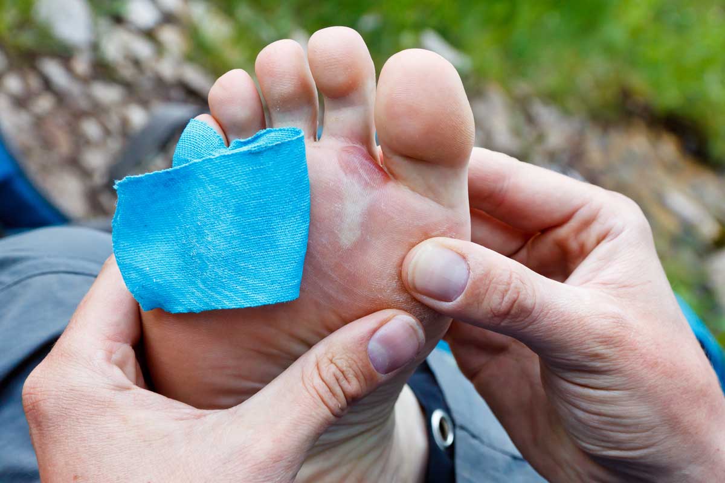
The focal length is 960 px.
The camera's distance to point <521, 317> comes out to 11.7 inches.
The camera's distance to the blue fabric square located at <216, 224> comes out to 12.0 inches.
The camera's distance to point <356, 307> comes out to 12.0 inches.
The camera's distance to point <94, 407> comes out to 11.6 inches.
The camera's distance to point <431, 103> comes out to 11.3 inches.
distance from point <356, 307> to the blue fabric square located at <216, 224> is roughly 2.0 inches
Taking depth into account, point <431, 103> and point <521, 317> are 2.8 inches apart.
